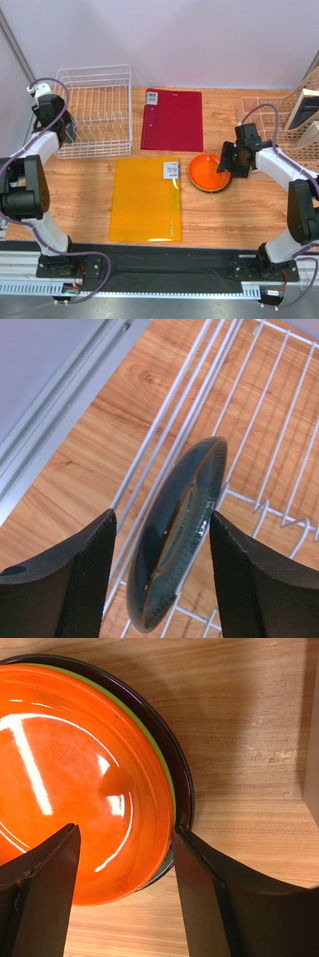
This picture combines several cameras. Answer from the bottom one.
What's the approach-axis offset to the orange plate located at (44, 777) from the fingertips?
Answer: 3.4 cm
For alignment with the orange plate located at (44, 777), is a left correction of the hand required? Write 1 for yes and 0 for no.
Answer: 1
